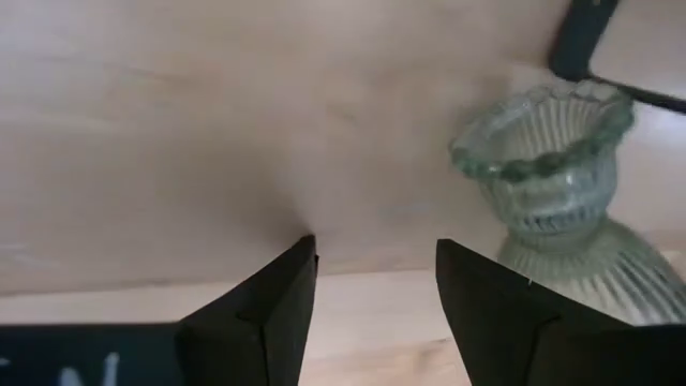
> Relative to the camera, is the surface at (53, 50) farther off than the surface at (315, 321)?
no
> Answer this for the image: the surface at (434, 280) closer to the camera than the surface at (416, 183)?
no
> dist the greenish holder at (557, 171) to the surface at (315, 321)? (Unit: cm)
about 9.2 cm
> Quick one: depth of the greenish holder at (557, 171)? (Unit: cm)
about 9.4 cm
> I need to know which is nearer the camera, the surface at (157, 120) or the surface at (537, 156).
the surface at (157, 120)
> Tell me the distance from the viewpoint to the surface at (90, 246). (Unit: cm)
about 8.3 cm
